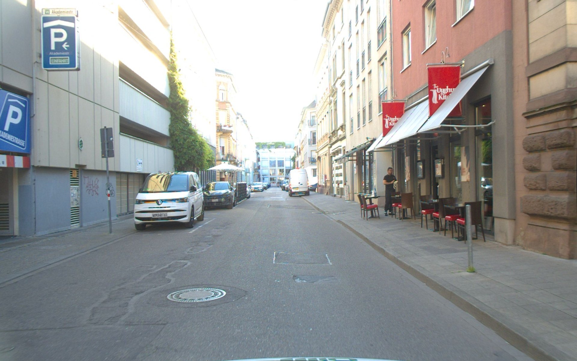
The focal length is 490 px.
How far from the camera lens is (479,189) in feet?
38.4

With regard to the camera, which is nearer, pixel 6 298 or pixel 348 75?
pixel 6 298

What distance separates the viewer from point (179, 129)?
32.3 meters

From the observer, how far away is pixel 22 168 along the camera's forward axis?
13776 millimetres

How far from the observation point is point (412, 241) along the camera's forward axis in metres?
11.5

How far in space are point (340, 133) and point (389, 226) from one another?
22.3 m

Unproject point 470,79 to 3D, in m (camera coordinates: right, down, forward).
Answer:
(4.09, -2.15, 11.17)

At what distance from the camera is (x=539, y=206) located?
877 centimetres

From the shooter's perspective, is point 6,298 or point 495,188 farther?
point 495,188

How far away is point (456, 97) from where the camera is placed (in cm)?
1109

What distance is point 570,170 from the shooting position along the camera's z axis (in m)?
8.01

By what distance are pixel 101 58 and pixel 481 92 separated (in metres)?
14.6

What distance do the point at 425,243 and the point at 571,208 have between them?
3.54 meters

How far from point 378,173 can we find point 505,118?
13215mm

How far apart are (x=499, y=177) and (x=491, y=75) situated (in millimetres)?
2133

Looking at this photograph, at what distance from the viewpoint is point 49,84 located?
14.8 metres

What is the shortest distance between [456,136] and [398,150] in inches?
230

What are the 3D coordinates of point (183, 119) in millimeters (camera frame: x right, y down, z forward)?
(-7442, -3744, 32996)

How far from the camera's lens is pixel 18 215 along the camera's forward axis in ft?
45.8

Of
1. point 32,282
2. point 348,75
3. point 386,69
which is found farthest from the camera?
point 348,75

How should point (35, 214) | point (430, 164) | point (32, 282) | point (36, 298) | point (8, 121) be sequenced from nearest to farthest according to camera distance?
1. point (36, 298)
2. point (32, 282)
3. point (8, 121)
4. point (35, 214)
5. point (430, 164)

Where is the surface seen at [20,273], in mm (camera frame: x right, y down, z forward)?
(-5058, 1686, 9001)

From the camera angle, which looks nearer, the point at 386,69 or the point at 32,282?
the point at 32,282
